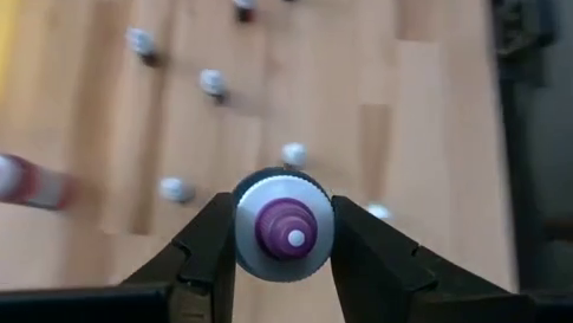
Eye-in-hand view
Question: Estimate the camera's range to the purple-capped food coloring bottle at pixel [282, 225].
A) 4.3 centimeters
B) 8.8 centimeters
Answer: B

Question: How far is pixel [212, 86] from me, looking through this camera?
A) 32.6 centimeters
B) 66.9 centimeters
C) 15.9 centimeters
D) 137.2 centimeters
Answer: A

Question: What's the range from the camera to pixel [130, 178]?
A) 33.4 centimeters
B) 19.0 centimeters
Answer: A

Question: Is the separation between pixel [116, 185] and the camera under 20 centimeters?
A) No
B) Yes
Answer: A

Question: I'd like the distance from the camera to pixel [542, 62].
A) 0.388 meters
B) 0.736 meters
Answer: A

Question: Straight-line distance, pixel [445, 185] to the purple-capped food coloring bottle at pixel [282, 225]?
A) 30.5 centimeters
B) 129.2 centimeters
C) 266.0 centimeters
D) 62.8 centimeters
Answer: A

